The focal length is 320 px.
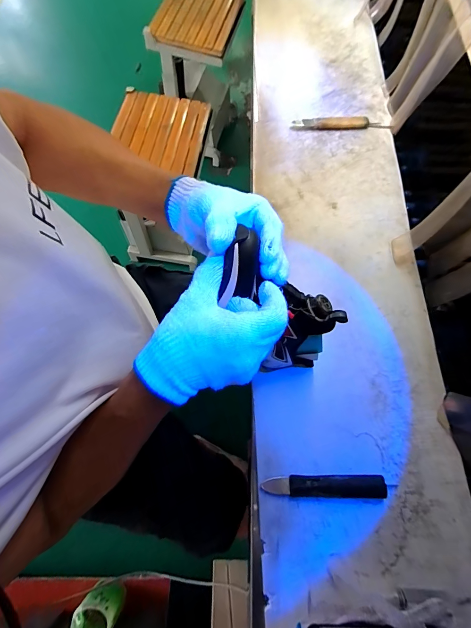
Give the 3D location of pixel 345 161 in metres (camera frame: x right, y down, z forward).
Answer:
(0.227, -0.316, 0.652)

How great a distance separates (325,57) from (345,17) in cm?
17.7

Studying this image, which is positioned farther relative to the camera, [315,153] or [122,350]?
[315,153]

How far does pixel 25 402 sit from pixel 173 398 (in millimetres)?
122

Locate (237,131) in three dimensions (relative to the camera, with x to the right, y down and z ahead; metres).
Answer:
(0.011, -0.970, 1.682)

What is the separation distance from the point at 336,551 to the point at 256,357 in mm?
319

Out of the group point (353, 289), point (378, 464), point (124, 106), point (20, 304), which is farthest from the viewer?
point (124, 106)

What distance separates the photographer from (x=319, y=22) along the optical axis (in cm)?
82.3

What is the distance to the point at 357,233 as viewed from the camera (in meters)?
0.591

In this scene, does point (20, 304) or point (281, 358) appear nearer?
point (20, 304)

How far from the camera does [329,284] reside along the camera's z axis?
549 mm

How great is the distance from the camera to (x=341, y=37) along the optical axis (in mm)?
797

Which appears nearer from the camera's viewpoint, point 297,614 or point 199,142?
point 297,614

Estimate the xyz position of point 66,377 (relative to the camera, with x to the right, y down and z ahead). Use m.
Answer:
(-0.156, 0.059, 0.292)

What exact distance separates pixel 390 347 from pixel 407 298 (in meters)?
0.099

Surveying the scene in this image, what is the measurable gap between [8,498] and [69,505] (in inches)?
4.54

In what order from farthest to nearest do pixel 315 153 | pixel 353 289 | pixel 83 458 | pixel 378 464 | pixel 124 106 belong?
1. pixel 124 106
2. pixel 315 153
3. pixel 353 289
4. pixel 378 464
5. pixel 83 458

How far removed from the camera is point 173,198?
0.376 metres

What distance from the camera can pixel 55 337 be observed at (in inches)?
10.76

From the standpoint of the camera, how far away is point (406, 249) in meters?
0.559

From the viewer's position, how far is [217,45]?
1.156 metres

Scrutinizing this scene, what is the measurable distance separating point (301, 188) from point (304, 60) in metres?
0.393

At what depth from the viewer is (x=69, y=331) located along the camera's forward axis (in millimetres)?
288
